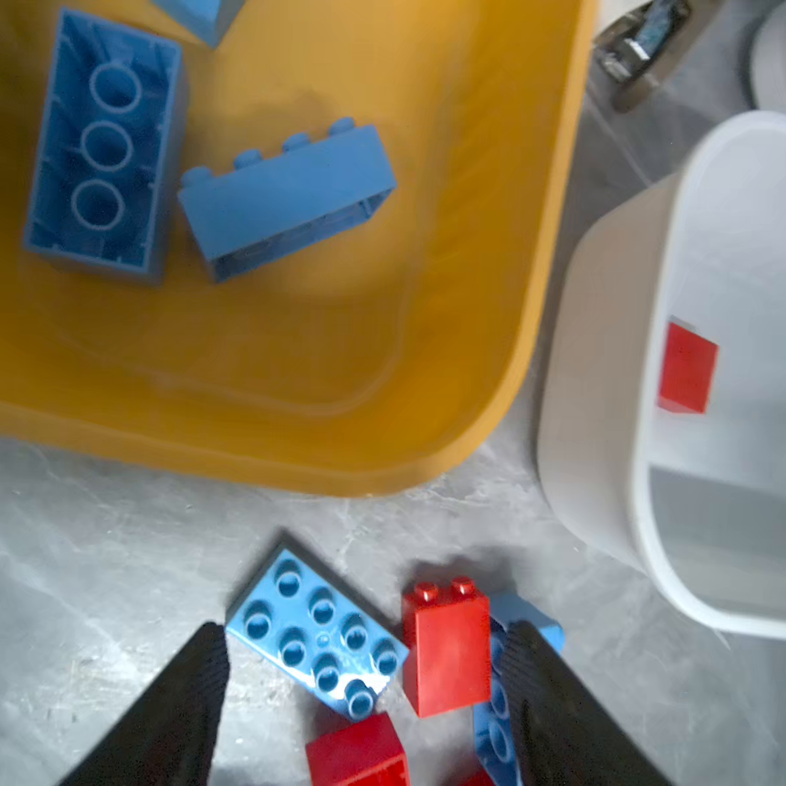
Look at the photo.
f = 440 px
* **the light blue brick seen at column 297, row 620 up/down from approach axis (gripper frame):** Down: 5.1 centimetres.
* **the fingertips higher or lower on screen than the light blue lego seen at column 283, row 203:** Lower.
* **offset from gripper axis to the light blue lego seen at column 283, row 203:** Left: 2.9 centimetres, up: 7.6 centimetres.
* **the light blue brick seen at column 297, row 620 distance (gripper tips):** 7.4 centimetres.
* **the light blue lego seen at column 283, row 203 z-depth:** 13.4 centimetres.
